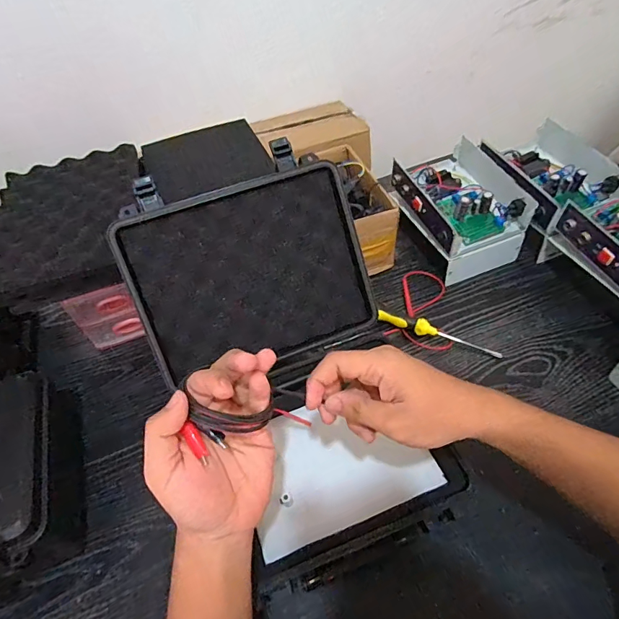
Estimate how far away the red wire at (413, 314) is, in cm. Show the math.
Edges: (419, 269), (420, 348)
Actual size ≈ 12.6 cm
Size in pixels = √((420 - 419)² + (348 - 269)²) = 79 px
Focal length ≈ 420 px
Depth = focal length · actual size / size in pixels = 420 · 12.6 / 79 = 67.0 cm
